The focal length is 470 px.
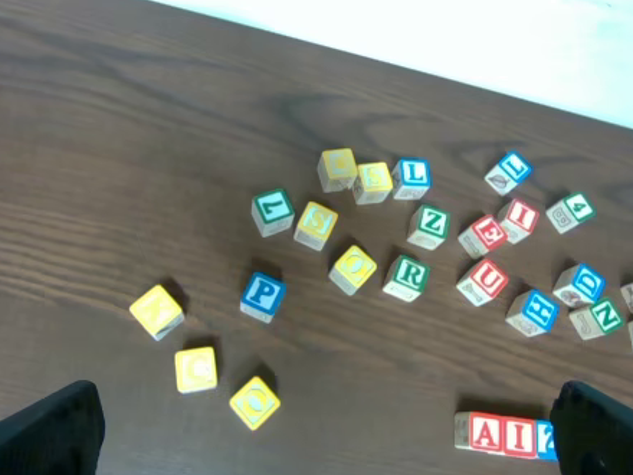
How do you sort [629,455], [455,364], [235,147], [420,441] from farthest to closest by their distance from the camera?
[235,147], [455,364], [420,441], [629,455]

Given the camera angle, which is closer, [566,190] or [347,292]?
[347,292]

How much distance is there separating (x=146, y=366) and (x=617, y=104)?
0.599 meters

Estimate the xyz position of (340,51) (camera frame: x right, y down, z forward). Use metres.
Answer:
(0.028, -0.219, 0.550)

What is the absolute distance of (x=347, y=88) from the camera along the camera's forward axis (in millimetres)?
530

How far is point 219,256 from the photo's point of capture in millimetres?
431

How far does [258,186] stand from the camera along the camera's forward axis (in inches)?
18.31

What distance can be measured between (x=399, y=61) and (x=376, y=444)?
42.1cm

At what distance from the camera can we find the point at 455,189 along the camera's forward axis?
0.504m

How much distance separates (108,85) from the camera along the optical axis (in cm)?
47.9

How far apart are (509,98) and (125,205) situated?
0.457m

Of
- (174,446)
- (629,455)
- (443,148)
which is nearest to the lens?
(629,455)

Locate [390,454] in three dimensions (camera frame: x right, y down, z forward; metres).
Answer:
(0.063, 0.184, 0.392)

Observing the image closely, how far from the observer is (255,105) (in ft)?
1.640

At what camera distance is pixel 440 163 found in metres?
0.514

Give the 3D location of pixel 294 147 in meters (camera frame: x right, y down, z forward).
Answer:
(-0.023, -0.093, 0.489)

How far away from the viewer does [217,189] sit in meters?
0.456

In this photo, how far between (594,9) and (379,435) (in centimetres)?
45.7

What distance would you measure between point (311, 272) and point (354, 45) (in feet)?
0.922

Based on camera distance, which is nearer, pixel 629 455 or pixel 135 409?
pixel 629 455

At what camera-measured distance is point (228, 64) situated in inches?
20.26

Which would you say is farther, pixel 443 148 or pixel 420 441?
pixel 443 148

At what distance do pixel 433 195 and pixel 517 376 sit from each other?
198 millimetres
